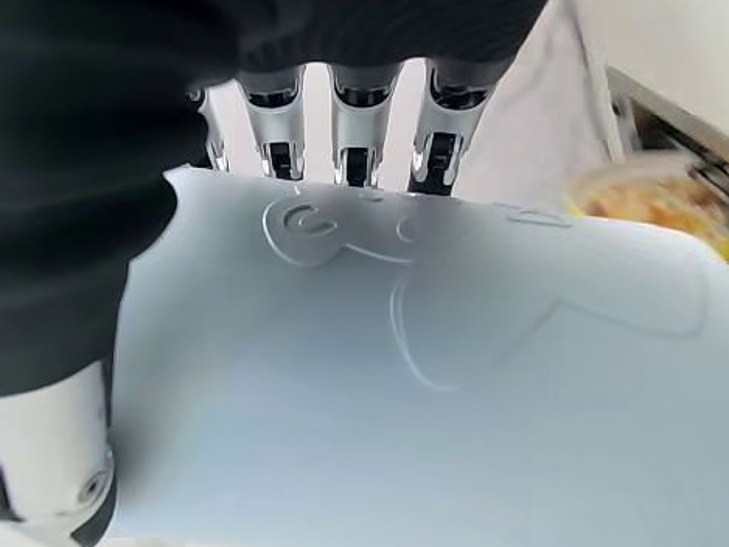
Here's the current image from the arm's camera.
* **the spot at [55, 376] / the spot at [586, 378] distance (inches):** 3.9
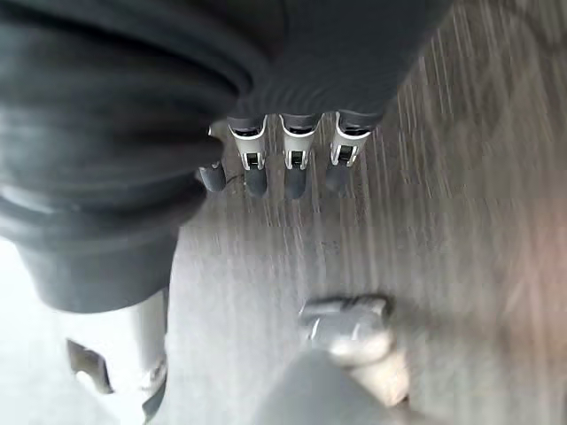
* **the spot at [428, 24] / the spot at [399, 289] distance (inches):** 19.4
